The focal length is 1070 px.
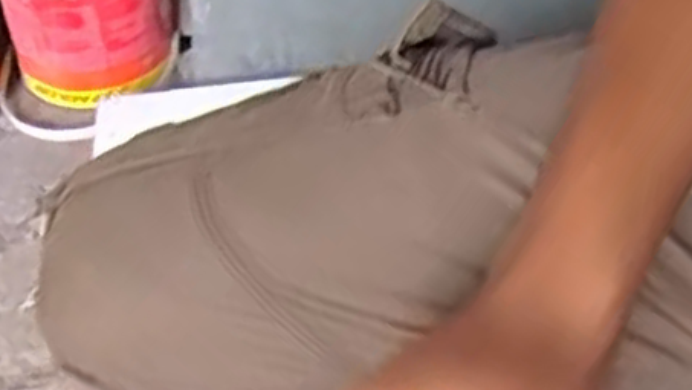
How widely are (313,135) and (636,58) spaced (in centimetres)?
14.7

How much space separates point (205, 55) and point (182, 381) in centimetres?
53.9

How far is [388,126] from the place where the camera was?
1.543ft

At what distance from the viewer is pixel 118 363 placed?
474 millimetres

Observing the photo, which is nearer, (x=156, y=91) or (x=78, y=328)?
(x=78, y=328)

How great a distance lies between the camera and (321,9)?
958 millimetres

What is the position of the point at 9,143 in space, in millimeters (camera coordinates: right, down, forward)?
(-298, -46, 932)

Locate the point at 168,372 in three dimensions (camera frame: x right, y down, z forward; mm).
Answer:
(-77, 77, 467)

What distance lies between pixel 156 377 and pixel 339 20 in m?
0.548

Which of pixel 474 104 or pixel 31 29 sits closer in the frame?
pixel 474 104

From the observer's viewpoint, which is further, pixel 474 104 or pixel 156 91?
pixel 156 91

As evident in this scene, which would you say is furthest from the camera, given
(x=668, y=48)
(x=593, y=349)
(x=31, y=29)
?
(x=31, y=29)

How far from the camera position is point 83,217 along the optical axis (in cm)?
48.5

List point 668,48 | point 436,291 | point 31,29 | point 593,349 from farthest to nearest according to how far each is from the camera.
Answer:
point 31,29 > point 436,291 > point 668,48 > point 593,349

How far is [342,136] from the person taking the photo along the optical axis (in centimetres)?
47.0

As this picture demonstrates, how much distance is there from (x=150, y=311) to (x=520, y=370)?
18.5 cm

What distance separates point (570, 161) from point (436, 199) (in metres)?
0.087

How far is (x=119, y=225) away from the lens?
0.475 m

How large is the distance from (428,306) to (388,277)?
20mm

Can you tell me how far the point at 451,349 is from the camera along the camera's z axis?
1.127ft

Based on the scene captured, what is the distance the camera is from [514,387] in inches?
13.09

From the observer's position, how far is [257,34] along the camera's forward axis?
949 millimetres

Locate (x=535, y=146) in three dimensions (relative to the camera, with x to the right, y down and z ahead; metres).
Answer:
(0.082, -0.021, 0.468)
